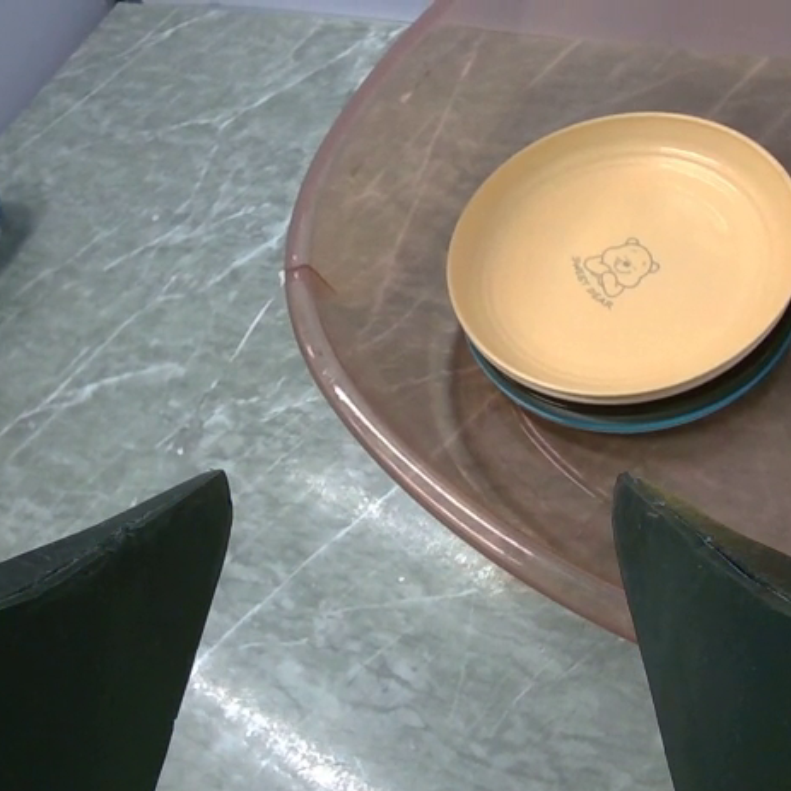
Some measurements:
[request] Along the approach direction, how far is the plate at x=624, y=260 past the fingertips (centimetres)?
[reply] 24.4 cm
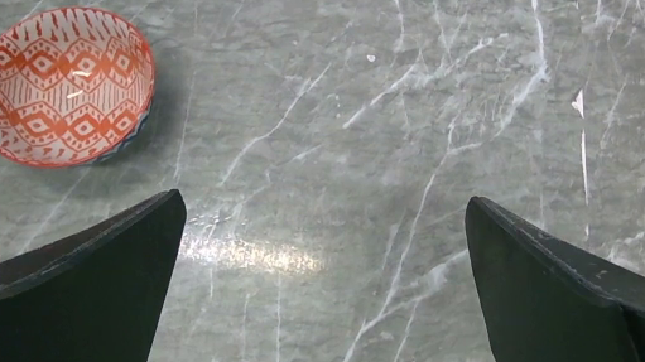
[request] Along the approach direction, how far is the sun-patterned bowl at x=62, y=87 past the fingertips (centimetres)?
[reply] 18.4 cm
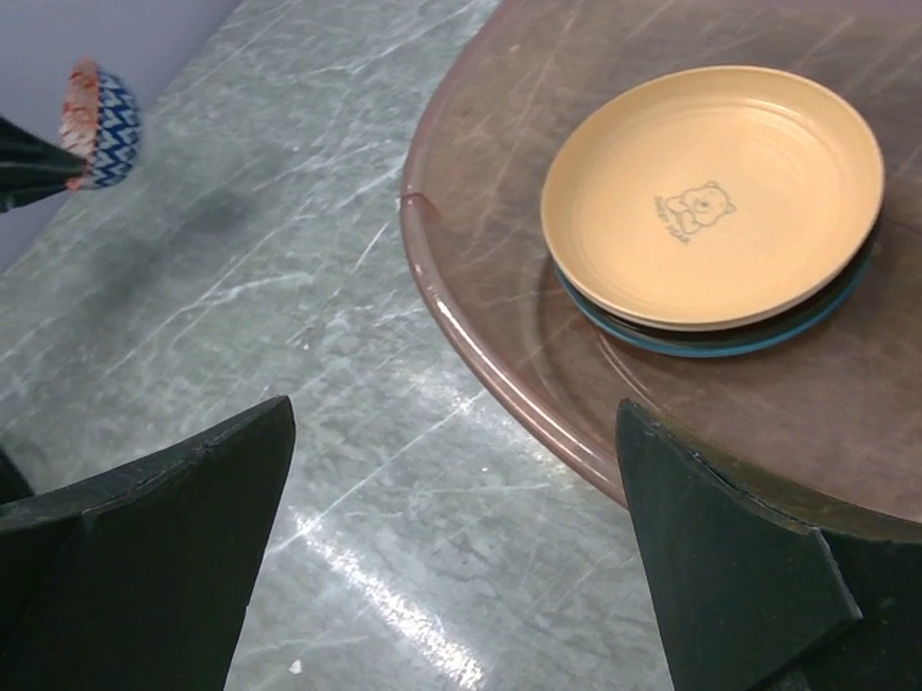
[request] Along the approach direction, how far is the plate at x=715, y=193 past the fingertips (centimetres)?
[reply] 23.4 cm
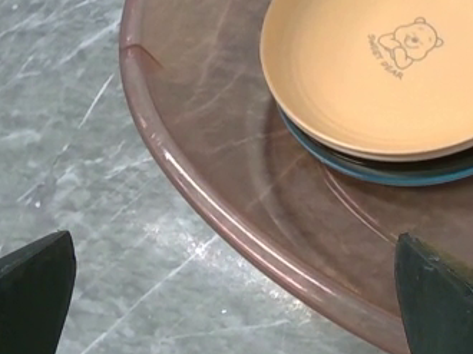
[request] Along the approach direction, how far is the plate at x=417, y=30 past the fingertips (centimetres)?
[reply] 24.9 cm
